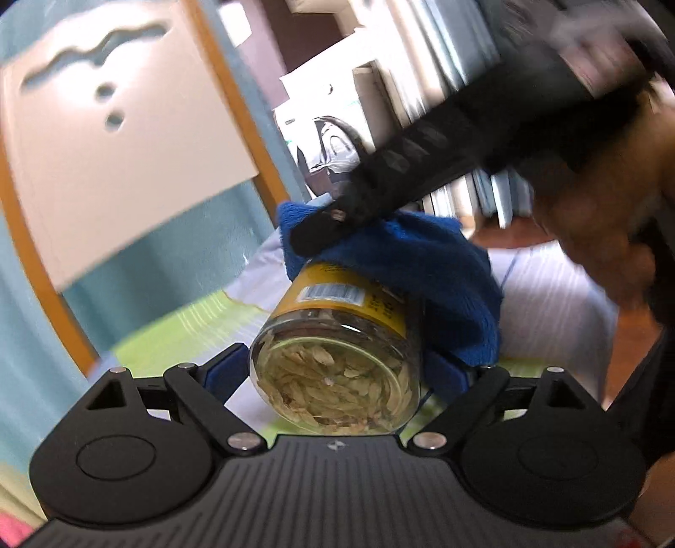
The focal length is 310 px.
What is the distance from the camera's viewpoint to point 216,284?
0.51 meters

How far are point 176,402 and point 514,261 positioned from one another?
0.28 meters

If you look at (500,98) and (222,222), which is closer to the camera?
(500,98)

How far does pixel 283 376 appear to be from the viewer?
0.414 ft

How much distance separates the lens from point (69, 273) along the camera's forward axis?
0.917 feet

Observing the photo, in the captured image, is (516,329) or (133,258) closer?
(516,329)

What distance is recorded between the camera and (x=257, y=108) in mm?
540

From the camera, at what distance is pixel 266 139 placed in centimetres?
56.3

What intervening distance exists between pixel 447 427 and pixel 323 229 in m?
0.11

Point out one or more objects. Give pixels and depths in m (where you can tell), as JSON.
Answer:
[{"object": "yellow label", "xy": [337, 295], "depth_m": 0.131}, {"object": "blue cloth", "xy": [422, 269], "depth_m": 0.145}, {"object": "clear jar", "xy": [337, 362]}]

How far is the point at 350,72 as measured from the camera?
1176mm

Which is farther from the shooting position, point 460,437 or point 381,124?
point 381,124

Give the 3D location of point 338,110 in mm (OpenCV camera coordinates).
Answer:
(-5, -755, 1304)

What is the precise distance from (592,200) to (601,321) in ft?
0.43

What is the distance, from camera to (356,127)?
1301 mm

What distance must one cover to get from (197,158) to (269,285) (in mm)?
202

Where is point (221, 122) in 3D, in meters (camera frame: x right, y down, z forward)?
(-0.169, -0.221, 0.392)

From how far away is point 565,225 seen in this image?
0.324 feet
